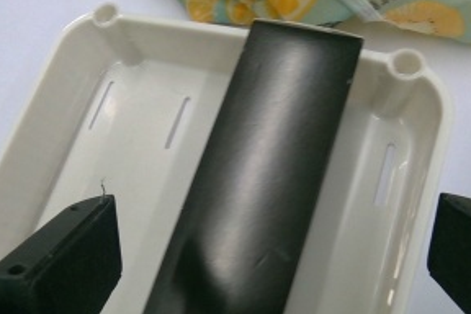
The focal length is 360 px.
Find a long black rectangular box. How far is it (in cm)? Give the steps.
Pixel: (257, 206)
Opposite edges: (189, 193), (304, 235)
Apparent size = sqrt((304 - 189)^2 + (235 - 193)^2) = 122 px
Physical size ≈ 4.6 cm
Distance from the camera = focal length * physical size / apparent size = 360 * 4.6 / 122 = 13.6 cm
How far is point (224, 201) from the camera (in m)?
0.13
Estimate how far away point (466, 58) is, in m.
0.19
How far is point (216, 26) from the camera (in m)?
0.18
